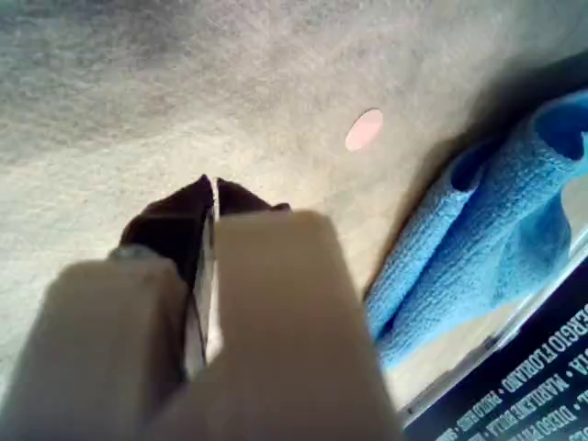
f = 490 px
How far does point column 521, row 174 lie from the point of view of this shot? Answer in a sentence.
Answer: In camera coordinates, point column 521, row 174 has a depth of 13.5 cm.
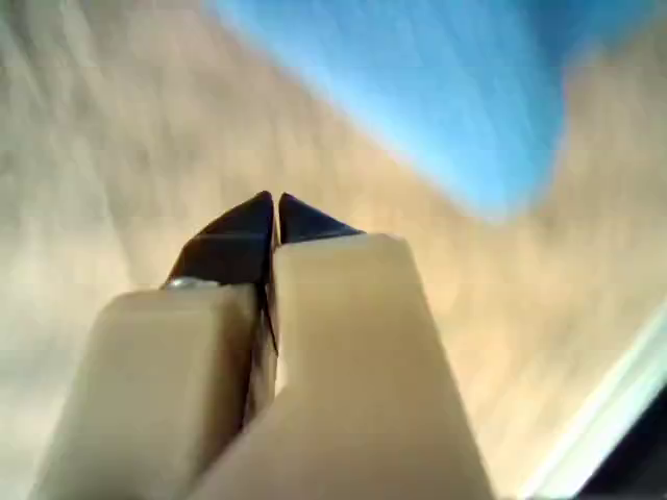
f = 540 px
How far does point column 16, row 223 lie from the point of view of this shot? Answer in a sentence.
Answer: In camera coordinates, point column 16, row 223 has a depth of 15.8 cm.
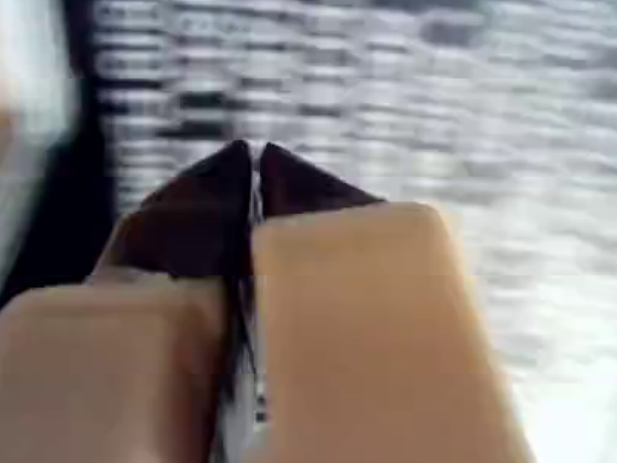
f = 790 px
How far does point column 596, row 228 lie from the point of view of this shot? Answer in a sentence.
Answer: In camera coordinates, point column 596, row 228 has a depth of 65.4 cm.
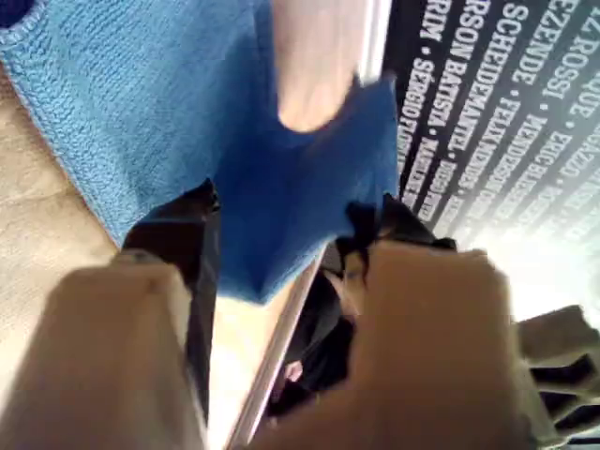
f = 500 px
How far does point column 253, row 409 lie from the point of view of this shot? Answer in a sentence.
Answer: In camera coordinates, point column 253, row 409 has a depth of 60.6 cm.
